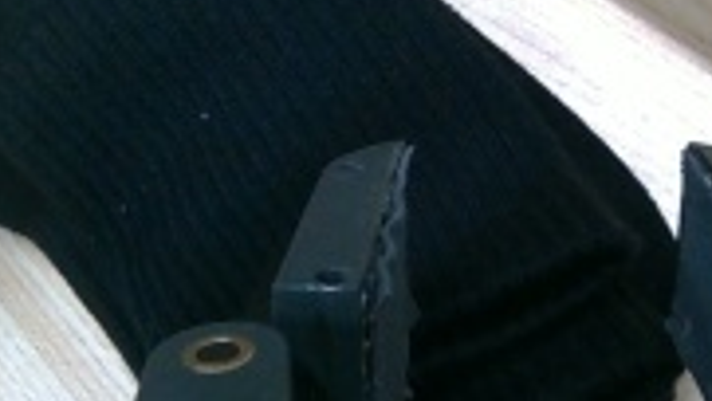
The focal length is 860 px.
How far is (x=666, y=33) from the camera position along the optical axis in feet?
0.493

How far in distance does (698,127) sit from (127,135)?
9.9 centimetres

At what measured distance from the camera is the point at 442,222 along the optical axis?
0.118 m

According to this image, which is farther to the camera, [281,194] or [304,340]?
[281,194]

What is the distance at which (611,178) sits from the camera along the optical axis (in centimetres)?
12.8

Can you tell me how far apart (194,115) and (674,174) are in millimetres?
83

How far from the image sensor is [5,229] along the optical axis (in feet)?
0.572

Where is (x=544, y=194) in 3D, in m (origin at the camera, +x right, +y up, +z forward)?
(0.026, 0.001, 0.115)

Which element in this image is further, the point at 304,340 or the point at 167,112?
the point at 167,112

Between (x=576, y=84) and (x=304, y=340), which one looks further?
(x=576, y=84)

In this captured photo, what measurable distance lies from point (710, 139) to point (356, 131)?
6.4 cm

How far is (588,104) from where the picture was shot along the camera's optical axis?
0.151 meters

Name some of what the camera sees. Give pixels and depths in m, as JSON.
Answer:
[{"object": "sock", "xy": [190, 115], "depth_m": 0.149}]

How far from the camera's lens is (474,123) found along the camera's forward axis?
120 mm

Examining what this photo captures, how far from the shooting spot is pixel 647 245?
11.7 centimetres

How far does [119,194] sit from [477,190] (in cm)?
6.6

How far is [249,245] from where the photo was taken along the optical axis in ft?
0.436

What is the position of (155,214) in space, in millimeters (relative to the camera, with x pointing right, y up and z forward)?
(-32, -2, 147)
